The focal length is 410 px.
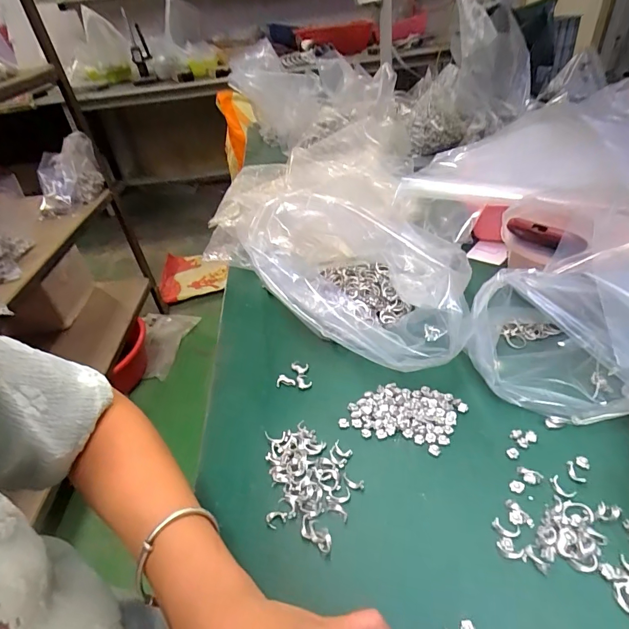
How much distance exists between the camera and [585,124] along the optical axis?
0.570 metres

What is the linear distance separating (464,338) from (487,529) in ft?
0.500

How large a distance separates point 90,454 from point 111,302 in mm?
1402

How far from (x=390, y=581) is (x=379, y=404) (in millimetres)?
153

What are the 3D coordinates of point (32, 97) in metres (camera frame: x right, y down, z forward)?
(-1.511, -1.163, 2.182)

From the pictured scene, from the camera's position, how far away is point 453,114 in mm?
838

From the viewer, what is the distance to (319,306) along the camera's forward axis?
0.405 meters

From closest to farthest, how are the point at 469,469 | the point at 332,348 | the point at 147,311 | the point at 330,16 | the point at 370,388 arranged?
1. the point at 469,469
2. the point at 370,388
3. the point at 332,348
4. the point at 330,16
5. the point at 147,311

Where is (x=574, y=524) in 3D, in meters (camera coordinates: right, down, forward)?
(0.194, 0.156, 0.304)

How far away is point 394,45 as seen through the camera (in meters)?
1.567

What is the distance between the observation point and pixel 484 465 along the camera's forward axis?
1.153 feet

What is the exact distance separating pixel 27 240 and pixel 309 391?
100.0cm

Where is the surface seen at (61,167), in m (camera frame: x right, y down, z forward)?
(-0.792, -0.460, 1.277)

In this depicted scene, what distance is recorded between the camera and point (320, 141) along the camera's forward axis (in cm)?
92.7

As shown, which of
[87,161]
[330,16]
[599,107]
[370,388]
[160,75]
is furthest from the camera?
[160,75]

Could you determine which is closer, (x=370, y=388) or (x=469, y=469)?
(x=469, y=469)

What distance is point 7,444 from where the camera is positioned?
0.837ft

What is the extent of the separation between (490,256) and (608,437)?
0.315 m

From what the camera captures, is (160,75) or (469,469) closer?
(469,469)

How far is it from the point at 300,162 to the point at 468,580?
80.8cm

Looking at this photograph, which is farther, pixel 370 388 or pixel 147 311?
pixel 147 311

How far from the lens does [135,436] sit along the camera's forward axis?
0.322m

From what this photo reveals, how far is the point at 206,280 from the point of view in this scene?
1.900 metres
